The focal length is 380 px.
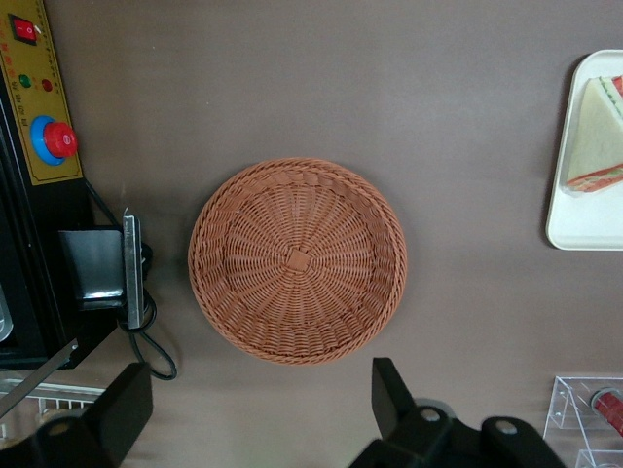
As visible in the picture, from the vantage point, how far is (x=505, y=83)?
494 mm

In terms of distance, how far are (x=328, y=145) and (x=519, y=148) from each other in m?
0.262

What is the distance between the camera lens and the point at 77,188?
50.5 cm

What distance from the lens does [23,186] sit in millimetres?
407

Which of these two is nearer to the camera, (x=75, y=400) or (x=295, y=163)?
(x=295, y=163)

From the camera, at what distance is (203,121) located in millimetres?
507

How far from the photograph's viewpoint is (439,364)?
603 mm

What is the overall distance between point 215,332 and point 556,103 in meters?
0.586

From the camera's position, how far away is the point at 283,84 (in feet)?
1.623

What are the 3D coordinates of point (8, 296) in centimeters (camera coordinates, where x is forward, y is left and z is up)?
(43.4, 35.3, -6.7)

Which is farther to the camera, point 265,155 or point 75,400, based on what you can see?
point 75,400

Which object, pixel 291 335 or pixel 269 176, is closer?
pixel 269 176

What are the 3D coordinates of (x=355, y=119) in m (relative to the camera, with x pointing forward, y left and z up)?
(0.506, -0.056, 0.160)

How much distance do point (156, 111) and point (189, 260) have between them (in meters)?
0.205

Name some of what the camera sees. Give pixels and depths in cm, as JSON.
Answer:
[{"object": "sandwich", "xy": [596, 136], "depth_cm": 49.5}, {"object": "cream tray", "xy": [583, 227], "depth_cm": 54.1}, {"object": "red button", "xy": [61, 140], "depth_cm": 44.7}, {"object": "reddish-brown wicker basket", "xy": [297, 260], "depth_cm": 54.4}]

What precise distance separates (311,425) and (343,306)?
0.763ft

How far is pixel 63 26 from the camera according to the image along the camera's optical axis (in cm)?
47.7

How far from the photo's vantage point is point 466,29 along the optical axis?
47.8 centimetres
